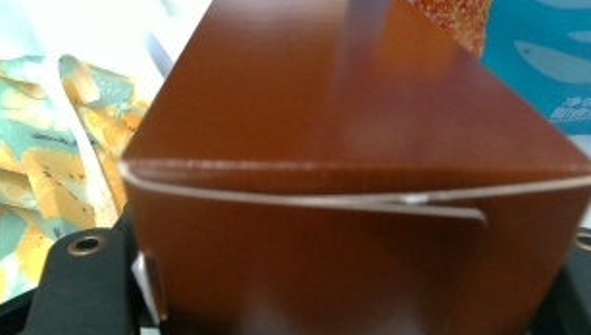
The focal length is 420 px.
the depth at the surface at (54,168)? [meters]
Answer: 0.134 meters or so.
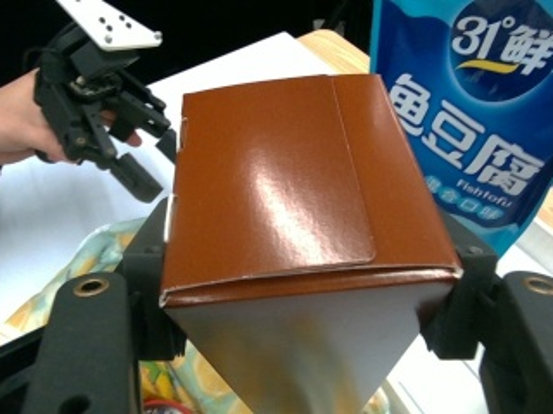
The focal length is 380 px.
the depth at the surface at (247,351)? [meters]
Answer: 0.088 meters or so.
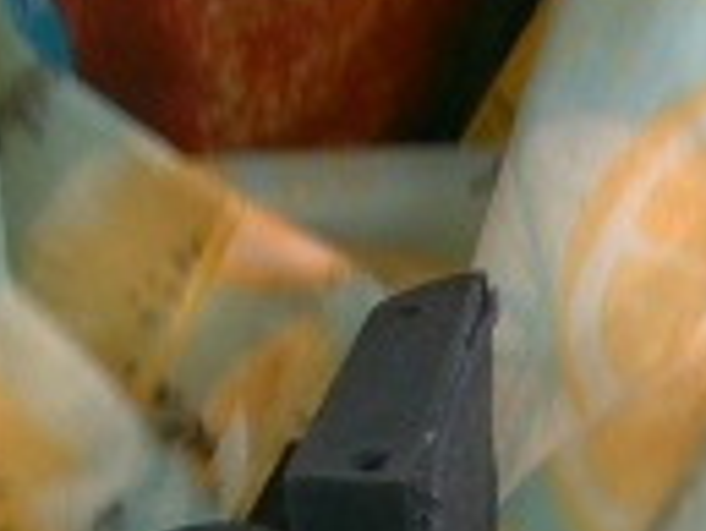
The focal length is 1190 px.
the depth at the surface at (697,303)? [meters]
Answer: 0.122 meters or so.
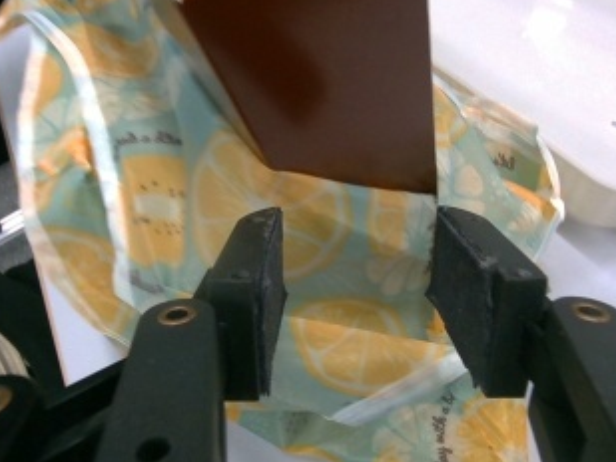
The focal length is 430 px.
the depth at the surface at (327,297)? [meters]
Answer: 0.162 meters or so.
